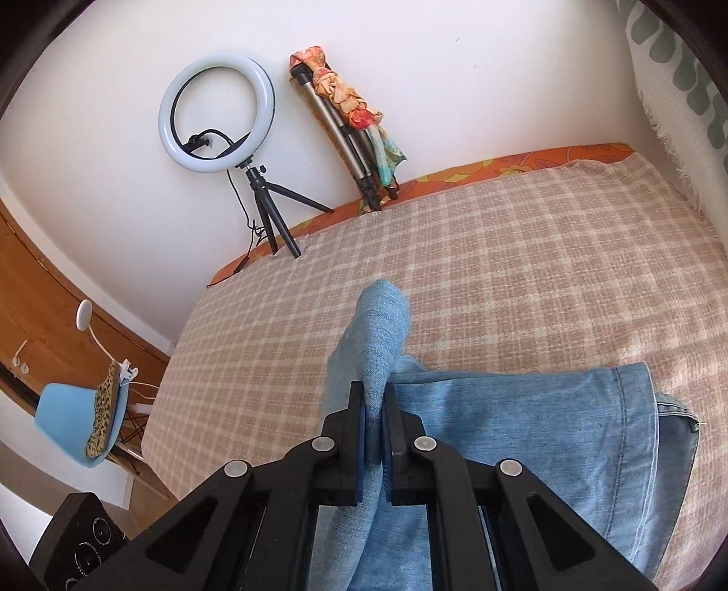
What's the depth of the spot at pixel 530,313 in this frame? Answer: 9.3 in
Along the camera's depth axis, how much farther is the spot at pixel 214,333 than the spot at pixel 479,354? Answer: 12.1 in
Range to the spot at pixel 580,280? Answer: 8.7 in
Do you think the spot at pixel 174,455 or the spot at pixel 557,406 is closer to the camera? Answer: the spot at pixel 557,406
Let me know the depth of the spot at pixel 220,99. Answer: 14.1 in
